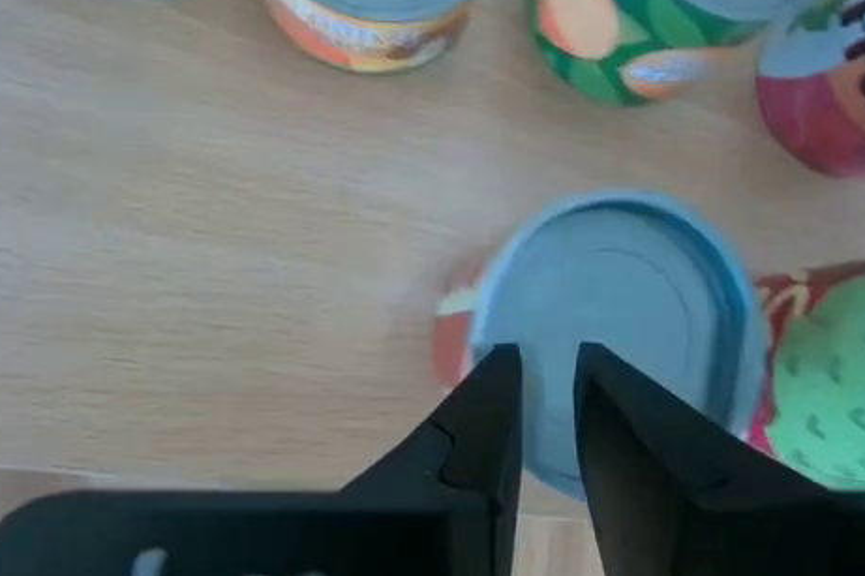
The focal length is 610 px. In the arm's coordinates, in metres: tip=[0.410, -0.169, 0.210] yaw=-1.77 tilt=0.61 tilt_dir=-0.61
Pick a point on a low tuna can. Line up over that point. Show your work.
Low tuna can: at (618, 274)
Where the gripper would land: (461, 378)
Error right in the image ≈ 0.017 m
Error up in the image ≈ 0.020 m
Image right, in the arm's axes = (cos(yaw), sin(yaw)) = (cos(-1.77), sin(-1.77)) = (-0.198, -0.980)
Image up, in the arm's axes = (-sin(yaw), cos(yaw)) = (0.980, -0.198)
Move = error right × image right + error up × image up = 0.017 × (-0.198, -0.980) + 0.020 × (0.980, -0.198) = (0.016, -0.021) m
Goal = tip + move = (0.410, -0.169) + (0.016, -0.021) = (0.426, -0.190) m
Length of the move = √(0.016² + (-0.021)²) = 0.026 m
Lined up already (within 0.02 m)? 0.026 ≥ 0.02, so no
